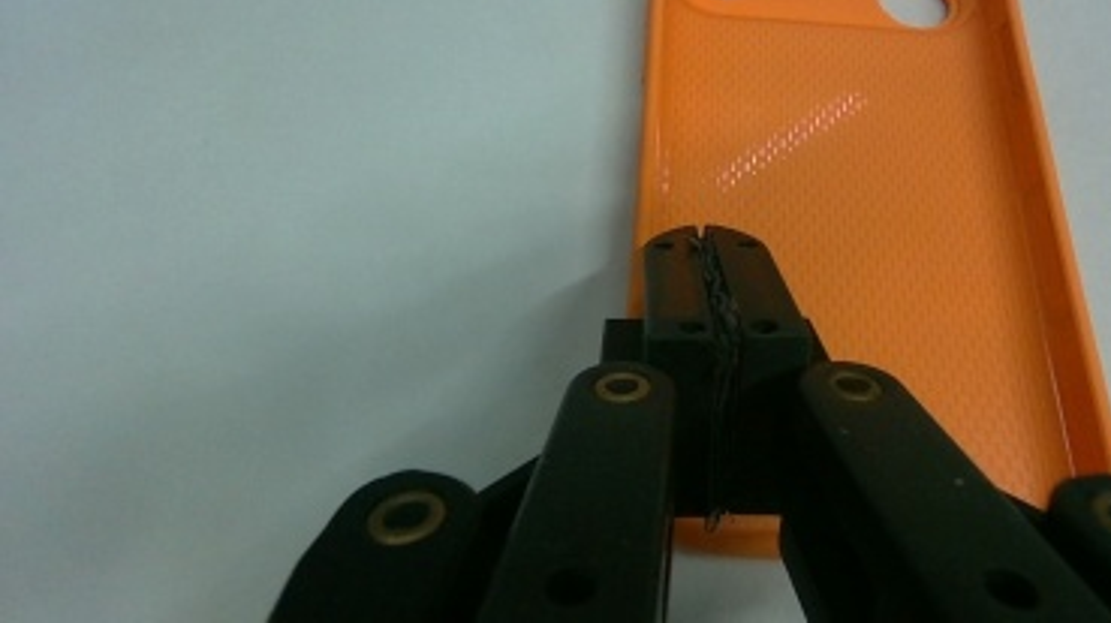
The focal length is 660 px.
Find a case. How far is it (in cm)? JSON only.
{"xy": [859, 173], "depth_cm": 12.9}
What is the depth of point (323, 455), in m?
0.10
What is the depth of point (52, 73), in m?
0.13
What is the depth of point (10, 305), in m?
0.11
